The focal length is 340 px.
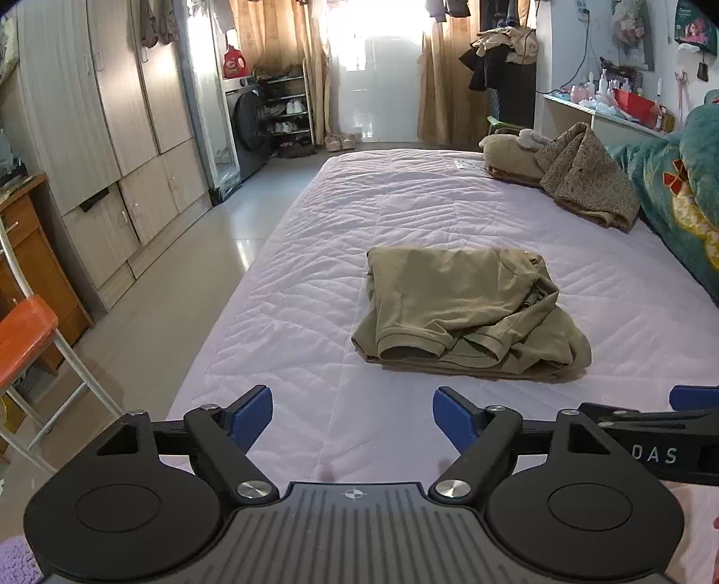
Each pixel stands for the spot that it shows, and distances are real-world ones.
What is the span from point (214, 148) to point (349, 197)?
6.021 feet

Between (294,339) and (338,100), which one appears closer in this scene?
(294,339)

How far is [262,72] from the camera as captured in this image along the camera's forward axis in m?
2.46

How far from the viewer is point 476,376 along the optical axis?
0.957 feet

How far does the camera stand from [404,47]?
2309mm

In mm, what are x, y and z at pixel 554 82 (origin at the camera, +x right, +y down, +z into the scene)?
(1060, -1205, 1251)

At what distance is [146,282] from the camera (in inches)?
56.12

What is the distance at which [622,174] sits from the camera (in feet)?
1.68

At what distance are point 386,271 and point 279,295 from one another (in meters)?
0.15

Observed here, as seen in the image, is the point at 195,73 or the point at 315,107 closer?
the point at 195,73

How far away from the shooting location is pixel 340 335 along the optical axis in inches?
13.48

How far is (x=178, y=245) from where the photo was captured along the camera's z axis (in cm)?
168.9

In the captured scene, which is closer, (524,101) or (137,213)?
(137,213)

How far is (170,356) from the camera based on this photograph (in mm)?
1038

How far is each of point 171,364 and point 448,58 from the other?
2975 millimetres

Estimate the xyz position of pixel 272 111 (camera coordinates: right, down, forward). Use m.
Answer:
(-0.795, -1.846, 2.699)

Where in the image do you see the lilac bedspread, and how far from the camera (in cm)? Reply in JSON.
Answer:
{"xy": [405, 202], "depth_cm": 56.6}

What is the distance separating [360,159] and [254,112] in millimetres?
2173
